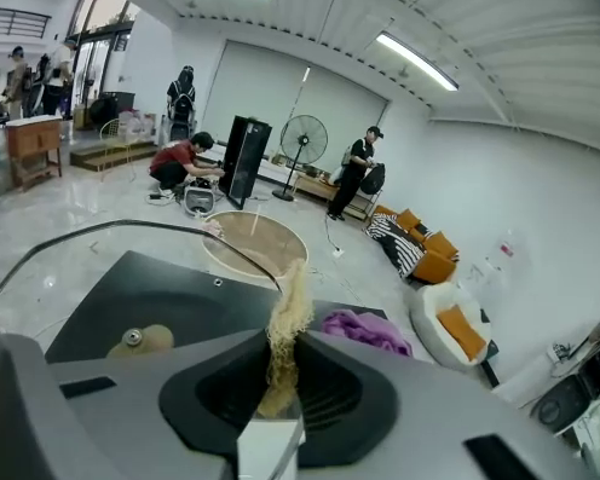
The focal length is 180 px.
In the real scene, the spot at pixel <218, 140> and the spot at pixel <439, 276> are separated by 4.79 m, point to point.
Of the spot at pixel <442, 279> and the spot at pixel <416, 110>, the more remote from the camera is the spot at pixel <416, 110>.
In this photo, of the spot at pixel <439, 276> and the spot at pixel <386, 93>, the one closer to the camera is the spot at pixel <439, 276>.
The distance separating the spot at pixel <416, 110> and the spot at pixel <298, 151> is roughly 2.77 m.
